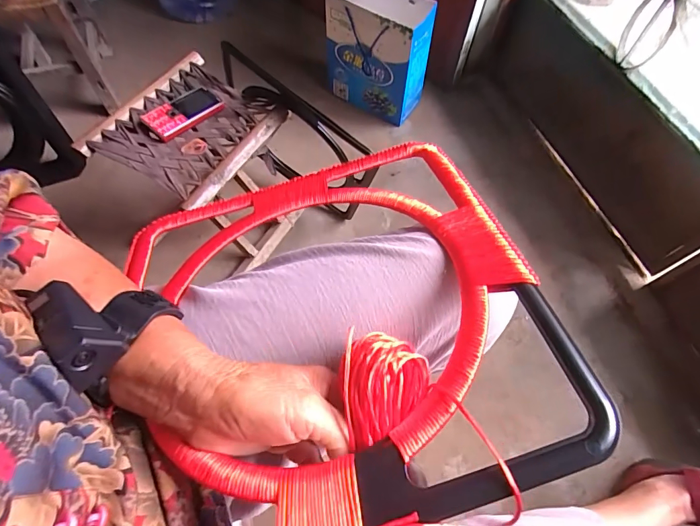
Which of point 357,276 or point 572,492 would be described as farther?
point 572,492

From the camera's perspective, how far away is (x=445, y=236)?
1.089 ft

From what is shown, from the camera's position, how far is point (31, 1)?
78.7cm

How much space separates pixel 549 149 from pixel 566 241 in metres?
0.266

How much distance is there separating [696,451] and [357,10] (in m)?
1.094

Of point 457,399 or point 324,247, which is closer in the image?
point 457,399

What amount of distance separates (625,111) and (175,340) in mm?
907

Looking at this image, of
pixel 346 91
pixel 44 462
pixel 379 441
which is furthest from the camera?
pixel 346 91

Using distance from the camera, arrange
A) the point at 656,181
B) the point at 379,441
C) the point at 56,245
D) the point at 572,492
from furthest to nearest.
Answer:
the point at 656,181, the point at 572,492, the point at 56,245, the point at 379,441

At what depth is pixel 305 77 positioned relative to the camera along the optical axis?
117.7 cm

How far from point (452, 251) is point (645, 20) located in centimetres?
72.7

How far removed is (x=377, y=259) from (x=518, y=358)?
23.34 inches

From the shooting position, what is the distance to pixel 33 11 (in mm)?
806

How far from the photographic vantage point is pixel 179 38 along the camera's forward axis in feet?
4.401

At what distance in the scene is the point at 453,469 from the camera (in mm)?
710

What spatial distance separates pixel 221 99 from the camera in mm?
717

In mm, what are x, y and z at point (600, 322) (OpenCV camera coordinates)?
(514, 119, 813)

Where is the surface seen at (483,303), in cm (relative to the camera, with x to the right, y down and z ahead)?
(9.5, 2.8, 28.3)

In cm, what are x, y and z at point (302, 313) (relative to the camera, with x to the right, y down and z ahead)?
(-3.5, 3.8, 31.3)

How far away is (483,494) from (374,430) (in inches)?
2.66

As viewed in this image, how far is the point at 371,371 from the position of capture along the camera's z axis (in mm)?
252

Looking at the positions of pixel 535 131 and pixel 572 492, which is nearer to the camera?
pixel 572 492

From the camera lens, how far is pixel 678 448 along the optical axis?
2.362ft
